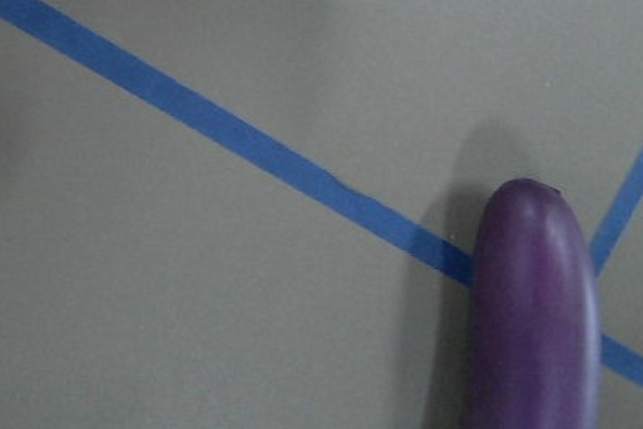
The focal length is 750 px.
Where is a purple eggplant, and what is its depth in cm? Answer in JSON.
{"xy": [534, 381], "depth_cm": 22.5}
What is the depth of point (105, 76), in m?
0.216
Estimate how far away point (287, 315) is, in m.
0.239
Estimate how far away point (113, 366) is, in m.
0.227
